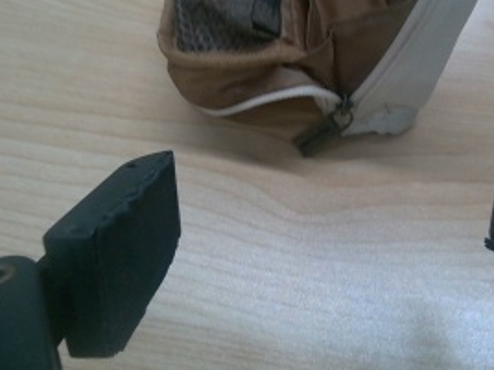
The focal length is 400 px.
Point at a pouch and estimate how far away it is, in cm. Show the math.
Position in the image: (316, 13)
Endpoints: (159, 41), (456, 41)
Span in the image = 456 - 159 = 297 px
Actual span ~ 11.0 cm
Depth = focal length * actual span / span in the image = 400 * 11.0 / 297 = 14.8 cm
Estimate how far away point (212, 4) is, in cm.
15.2
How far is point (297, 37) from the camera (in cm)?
14.9
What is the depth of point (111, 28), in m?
0.241
